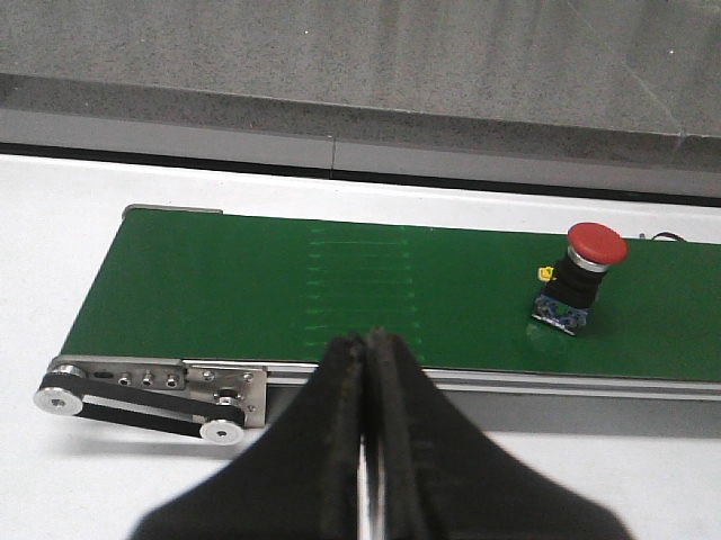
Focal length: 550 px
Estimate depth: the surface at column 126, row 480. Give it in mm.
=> 356 mm.
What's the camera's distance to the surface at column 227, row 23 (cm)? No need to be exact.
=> 71 cm.
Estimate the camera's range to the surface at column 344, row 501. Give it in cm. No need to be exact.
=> 6 cm.
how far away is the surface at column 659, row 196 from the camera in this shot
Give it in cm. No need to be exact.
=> 66 cm.
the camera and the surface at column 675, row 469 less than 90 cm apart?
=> Yep.
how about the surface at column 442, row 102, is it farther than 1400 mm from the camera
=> Nope.
